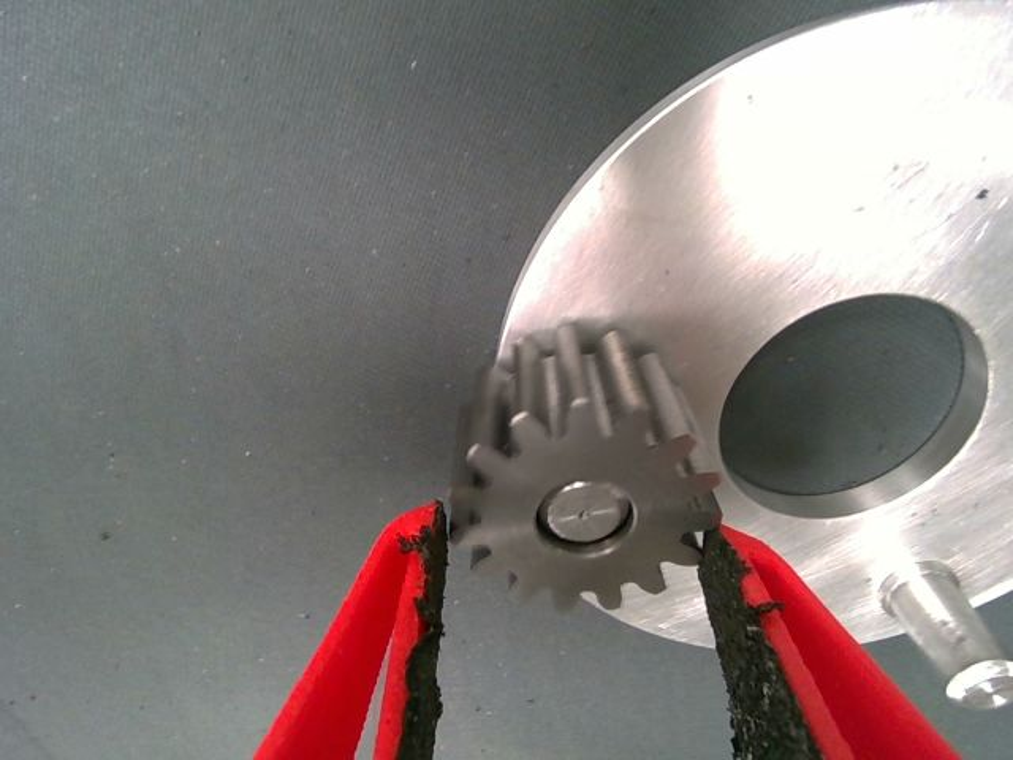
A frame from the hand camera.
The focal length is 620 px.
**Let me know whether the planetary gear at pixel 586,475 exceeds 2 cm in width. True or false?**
True

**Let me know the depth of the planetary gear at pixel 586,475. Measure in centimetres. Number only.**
8.8

